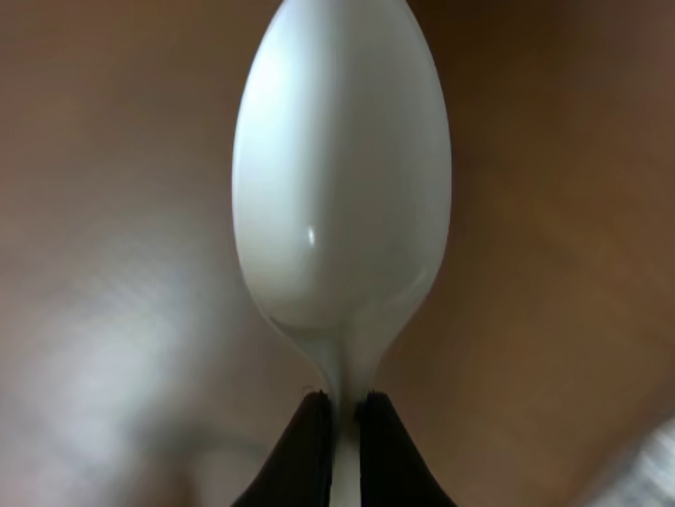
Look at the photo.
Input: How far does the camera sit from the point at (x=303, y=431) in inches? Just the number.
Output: 2.9
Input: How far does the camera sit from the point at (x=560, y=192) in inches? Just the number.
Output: 10.5
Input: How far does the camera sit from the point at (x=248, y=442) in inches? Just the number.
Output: 10.2
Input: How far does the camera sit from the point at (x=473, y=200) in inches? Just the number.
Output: 10.2
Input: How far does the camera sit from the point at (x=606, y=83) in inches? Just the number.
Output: 10.3
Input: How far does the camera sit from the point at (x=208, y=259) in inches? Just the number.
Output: 9.5
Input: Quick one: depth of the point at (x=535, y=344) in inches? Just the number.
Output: 11.0
